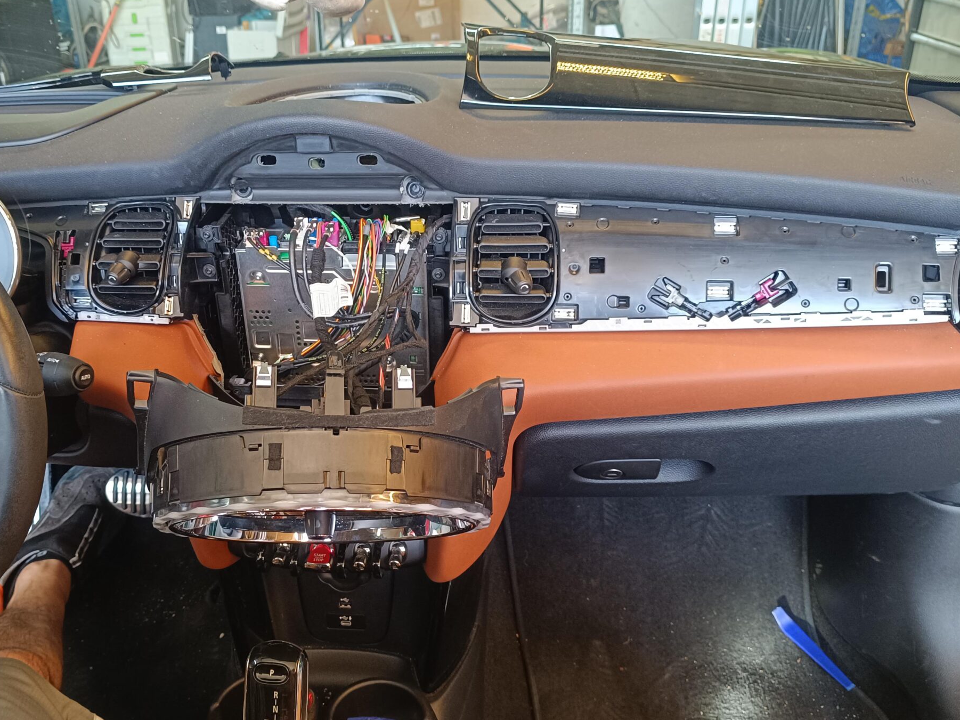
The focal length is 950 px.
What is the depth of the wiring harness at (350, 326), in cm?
89.6
